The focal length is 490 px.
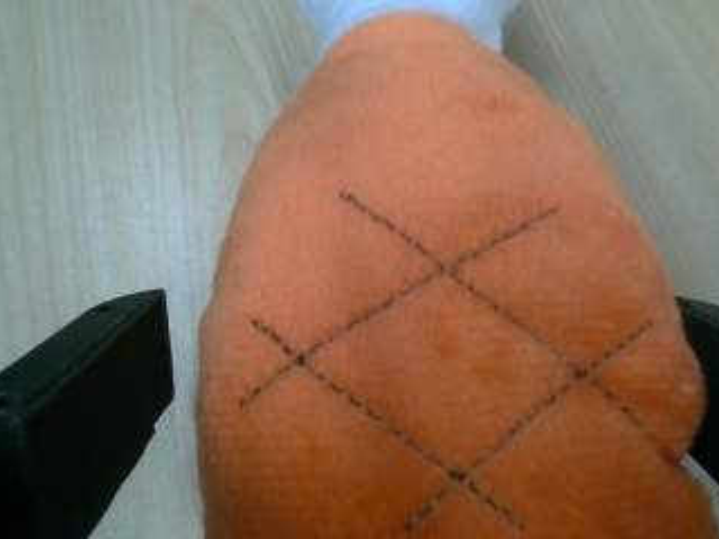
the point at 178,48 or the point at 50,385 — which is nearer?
the point at 50,385

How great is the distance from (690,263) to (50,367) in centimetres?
12.8

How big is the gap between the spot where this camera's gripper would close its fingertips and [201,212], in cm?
5.3

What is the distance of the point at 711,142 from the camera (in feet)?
0.395

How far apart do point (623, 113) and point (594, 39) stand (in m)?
0.023

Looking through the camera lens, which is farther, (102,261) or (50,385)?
(102,261)

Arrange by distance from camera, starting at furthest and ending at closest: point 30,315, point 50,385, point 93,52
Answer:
1. point 93,52
2. point 30,315
3. point 50,385

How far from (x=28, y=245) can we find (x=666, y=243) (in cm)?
15.4

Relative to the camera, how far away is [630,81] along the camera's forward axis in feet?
0.414

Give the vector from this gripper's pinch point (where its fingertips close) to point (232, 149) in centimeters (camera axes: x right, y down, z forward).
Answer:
(-4.1, -3.7, 1.3)

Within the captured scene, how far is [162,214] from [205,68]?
0.142 ft

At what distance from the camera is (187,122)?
0.128 meters

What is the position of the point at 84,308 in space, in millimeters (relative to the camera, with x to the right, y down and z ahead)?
(-65, 9, 115)

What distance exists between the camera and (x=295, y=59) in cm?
13.2

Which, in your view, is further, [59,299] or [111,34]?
[111,34]

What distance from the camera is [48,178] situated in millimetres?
125

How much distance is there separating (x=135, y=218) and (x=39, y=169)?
0.031m

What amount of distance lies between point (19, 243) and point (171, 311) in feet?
0.145

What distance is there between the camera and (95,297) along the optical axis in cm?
11.6

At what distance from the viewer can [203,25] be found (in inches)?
5.38

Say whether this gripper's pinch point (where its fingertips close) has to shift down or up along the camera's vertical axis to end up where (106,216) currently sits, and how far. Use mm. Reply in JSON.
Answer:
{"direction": "up", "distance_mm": 20}

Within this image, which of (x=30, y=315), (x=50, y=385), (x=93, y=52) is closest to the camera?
(x=50, y=385)

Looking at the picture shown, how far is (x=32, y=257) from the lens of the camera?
4.70 inches

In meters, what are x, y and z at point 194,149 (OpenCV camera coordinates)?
(-0.043, -0.031, 0.126)

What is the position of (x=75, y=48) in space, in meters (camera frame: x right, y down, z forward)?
(-0.080, -0.062, 0.136)

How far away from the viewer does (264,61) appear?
5.21 inches

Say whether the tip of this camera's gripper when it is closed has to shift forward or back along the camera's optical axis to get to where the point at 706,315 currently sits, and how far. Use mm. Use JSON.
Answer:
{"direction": "back", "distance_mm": 39}
